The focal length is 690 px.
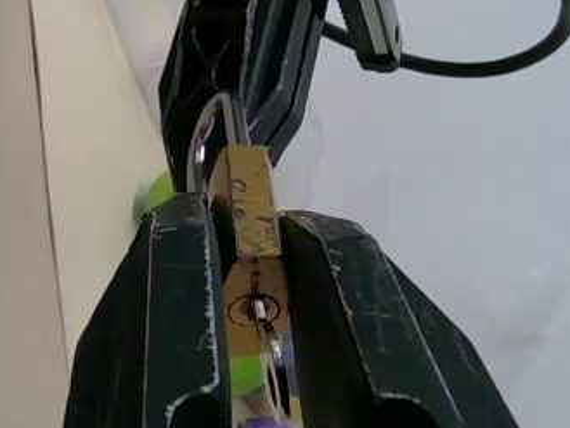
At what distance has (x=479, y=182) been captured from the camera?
637mm

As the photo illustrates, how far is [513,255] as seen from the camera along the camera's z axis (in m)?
0.622

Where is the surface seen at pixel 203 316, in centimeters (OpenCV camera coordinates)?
(-0.8, 1.0, 6.8)

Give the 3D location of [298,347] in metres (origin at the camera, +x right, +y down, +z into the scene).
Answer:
(0.002, 0.016, 0.087)

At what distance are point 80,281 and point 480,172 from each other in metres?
0.404

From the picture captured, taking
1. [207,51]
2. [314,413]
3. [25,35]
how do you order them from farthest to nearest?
[25,35], [207,51], [314,413]

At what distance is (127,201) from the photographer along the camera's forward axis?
438 mm

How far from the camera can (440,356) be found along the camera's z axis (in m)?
0.069

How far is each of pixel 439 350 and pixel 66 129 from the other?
1.137 ft

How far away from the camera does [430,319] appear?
0.239 ft

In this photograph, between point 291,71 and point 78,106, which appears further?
point 78,106

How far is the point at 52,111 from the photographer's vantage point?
37.0cm

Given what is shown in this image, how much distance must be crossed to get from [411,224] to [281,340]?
55.6cm

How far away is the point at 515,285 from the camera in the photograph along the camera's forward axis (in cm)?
61.8

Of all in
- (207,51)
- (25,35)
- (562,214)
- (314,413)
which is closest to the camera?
(314,413)

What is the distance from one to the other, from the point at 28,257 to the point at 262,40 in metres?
0.227

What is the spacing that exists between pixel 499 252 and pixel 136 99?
341 millimetres

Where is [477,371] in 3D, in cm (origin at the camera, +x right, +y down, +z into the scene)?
(1.8, 1.5, 6.9)

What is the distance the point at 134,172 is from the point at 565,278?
0.376m

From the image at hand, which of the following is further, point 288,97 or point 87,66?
point 87,66

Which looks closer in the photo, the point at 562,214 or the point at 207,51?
the point at 207,51

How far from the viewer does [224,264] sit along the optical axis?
0.312 feet

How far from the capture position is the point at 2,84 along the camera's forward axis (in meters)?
0.329
